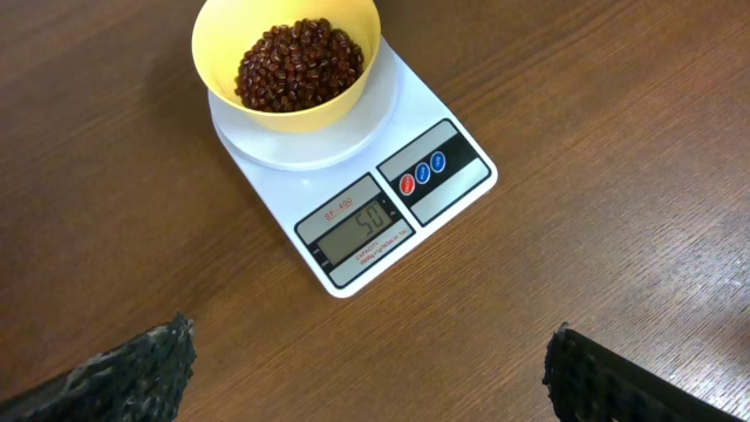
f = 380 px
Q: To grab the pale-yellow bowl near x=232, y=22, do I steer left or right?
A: Left.
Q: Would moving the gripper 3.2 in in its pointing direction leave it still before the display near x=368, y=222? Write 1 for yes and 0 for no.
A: 1
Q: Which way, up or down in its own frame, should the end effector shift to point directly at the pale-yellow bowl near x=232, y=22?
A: Up.
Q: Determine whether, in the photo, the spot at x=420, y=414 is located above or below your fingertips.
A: Below.
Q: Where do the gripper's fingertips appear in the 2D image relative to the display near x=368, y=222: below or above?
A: Below.
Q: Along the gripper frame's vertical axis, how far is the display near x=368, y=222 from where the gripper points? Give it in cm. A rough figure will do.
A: Down: 5 cm.
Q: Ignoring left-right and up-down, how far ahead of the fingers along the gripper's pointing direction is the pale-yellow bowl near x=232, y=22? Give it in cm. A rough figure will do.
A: 23 cm.
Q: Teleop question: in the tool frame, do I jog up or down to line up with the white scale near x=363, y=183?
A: Down.
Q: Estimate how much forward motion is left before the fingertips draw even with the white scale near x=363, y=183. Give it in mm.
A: 186 mm.
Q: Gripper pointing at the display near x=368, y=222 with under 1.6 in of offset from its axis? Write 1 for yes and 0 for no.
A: 0
